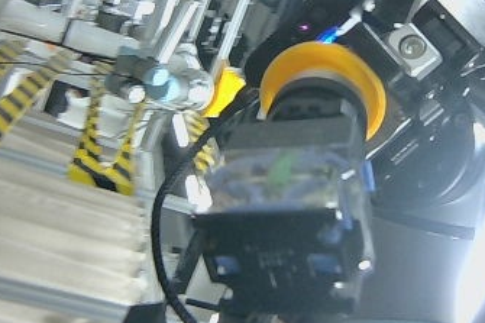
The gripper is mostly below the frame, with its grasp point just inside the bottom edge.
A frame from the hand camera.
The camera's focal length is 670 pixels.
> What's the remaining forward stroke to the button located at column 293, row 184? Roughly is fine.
3 cm
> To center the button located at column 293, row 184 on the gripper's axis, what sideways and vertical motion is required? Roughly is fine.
2 cm left; 2 cm up
